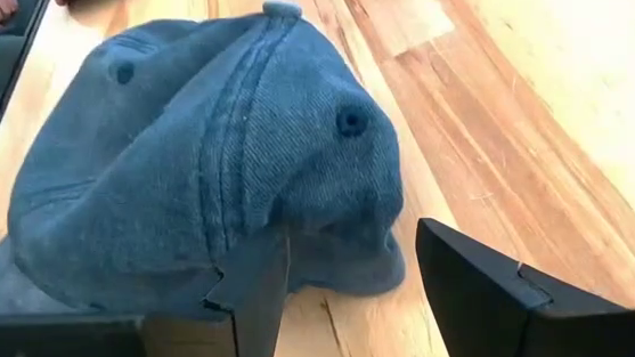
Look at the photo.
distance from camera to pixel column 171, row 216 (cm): 11.3
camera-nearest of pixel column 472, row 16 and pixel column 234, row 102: pixel column 234, row 102
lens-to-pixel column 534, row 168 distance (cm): 13.9
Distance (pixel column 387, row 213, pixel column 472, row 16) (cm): 13.8
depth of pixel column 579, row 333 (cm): 4.9
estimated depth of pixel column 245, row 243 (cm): 8.5
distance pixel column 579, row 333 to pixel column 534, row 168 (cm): 10.5
